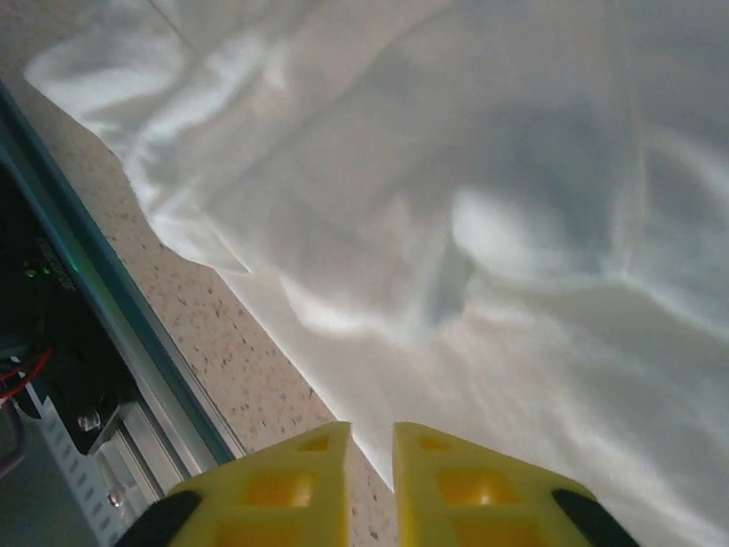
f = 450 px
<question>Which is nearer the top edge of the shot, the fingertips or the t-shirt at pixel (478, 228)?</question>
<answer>the t-shirt at pixel (478, 228)</answer>
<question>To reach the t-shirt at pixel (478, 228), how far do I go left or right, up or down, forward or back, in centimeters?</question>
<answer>3.1 cm to the right, 2.8 cm up, 5.5 cm forward</answer>
